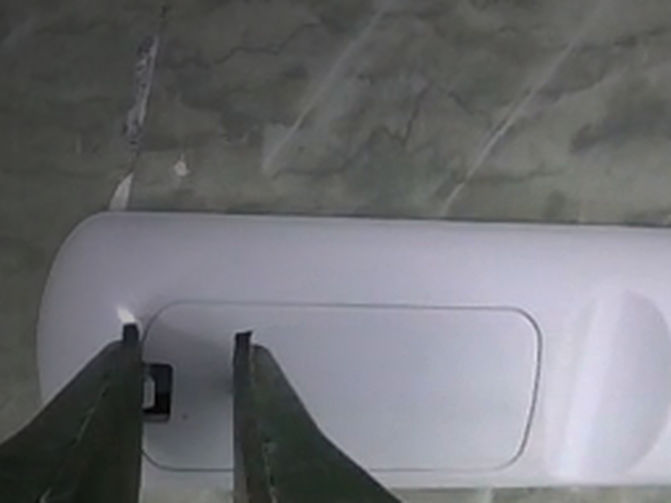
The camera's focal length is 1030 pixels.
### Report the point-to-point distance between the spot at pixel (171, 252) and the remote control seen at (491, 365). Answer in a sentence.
They're about 52 millimetres apart.

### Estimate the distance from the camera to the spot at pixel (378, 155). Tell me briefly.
Roughly 170 millimetres.

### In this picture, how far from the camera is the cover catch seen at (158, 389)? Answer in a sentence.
It's roughly 152 millimetres from the lens.

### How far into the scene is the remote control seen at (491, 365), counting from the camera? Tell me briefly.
163 millimetres from the camera.

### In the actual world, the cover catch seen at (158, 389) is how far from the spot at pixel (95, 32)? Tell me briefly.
Looks like 55 millimetres.

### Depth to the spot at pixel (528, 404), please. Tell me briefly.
Looks like 167 millimetres.

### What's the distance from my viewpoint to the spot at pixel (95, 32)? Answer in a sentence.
It's roughly 154 millimetres from the lens.

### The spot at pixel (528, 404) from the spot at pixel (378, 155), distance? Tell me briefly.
Roughly 46 millimetres in a straight line.

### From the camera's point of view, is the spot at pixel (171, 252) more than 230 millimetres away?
No.

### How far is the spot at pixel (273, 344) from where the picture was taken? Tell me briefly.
154 millimetres, roughly.

